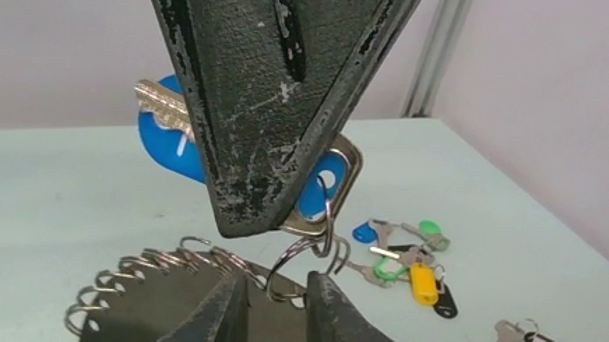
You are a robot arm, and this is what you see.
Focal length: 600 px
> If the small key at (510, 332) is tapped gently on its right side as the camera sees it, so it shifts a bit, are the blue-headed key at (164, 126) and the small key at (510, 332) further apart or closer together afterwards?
closer together
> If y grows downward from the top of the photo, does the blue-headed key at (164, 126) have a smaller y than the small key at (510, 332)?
yes
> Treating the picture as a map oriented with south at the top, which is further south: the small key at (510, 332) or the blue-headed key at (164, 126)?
the blue-headed key
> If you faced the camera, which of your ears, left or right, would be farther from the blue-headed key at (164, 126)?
left
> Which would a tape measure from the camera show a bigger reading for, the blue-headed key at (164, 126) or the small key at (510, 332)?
the small key
